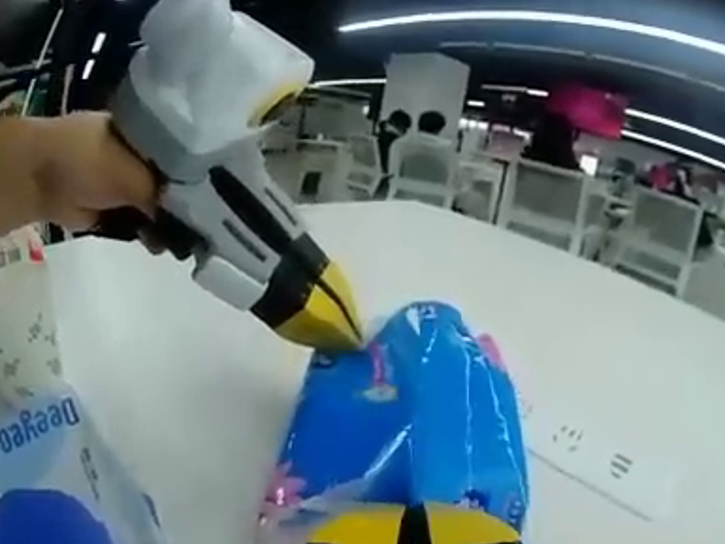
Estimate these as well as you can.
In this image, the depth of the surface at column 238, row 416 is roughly 22 cm.
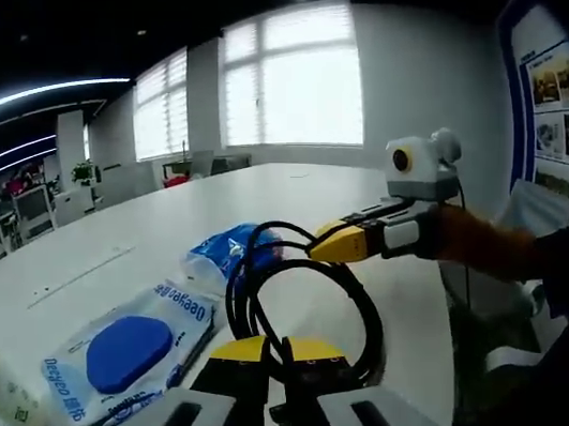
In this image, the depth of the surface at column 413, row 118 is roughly 167 cm.
